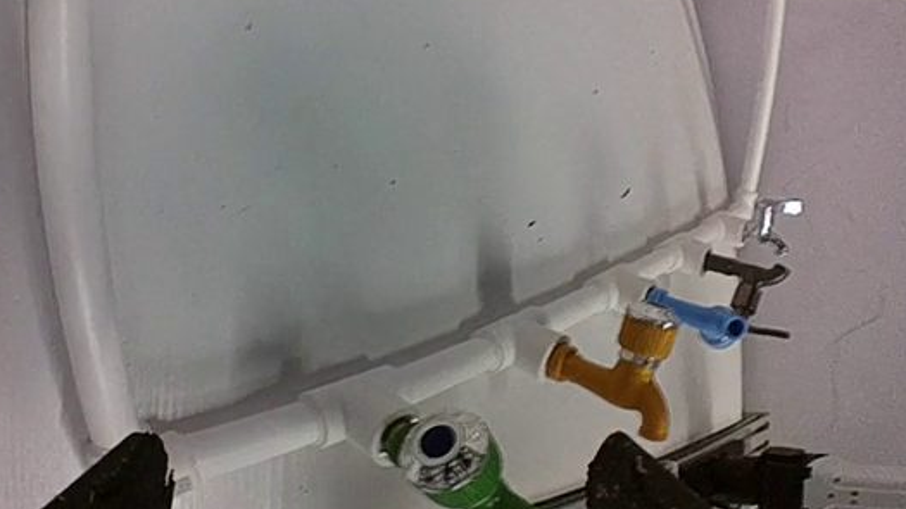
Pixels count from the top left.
Input: If the robot finishes with the green faucet at (446, 452) and moves on to the golden-orange faucet at (627, 385), is its sideways motion in the image to the right or left?
1: left
2: right
Output: 2
Input: After a horizontal mirror of the image, is the green faucet at (446, 452) found to the right or left of the golden-orange faucet at (627, 385)?
1: right
2: left
Output: 1
